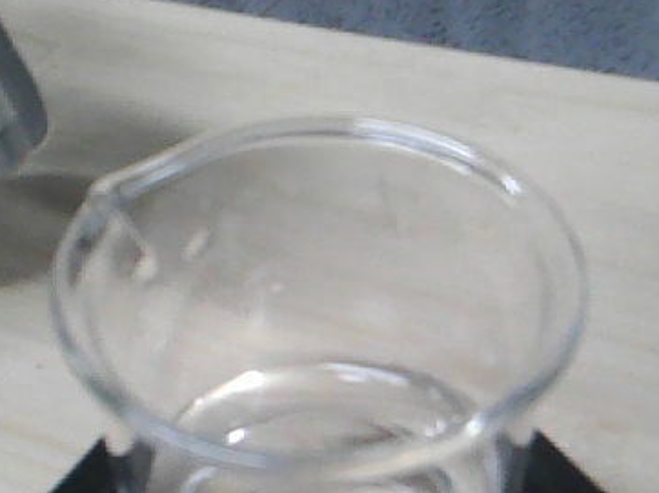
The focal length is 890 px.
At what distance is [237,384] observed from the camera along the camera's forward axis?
0.154m

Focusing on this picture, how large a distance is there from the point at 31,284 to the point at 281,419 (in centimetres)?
6.4

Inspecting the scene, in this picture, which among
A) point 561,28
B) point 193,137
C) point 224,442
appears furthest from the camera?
point 561,28

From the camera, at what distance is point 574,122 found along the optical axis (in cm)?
21.9

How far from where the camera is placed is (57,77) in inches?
9.71

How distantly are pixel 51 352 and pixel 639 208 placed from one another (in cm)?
12.3

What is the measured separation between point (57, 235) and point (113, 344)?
0.038 metres

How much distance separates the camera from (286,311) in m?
0.168

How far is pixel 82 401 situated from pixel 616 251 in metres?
0.106

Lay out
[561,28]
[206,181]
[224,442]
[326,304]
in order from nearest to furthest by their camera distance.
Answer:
[224,442]
[326,304]
[206,181]
[561,28]

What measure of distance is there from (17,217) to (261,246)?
0.184 feet

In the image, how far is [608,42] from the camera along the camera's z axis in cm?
29.2

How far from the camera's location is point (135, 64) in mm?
252

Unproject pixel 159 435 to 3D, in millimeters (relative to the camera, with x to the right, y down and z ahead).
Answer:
(-27, 30, 139)

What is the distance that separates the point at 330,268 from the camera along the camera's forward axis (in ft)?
0.581

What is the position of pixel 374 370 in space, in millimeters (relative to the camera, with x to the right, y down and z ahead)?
(8, 22, 156)

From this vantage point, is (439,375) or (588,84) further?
(588,84)

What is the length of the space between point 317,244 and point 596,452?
0.069 metres

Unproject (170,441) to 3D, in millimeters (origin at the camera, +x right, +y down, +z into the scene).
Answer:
(-25, 30, 137)

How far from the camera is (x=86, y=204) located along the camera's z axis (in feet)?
0.645

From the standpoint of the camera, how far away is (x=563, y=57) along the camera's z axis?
285 mm

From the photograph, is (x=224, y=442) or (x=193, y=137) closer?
(x=224, y=442)

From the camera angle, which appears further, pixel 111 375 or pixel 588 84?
pixel 588 84
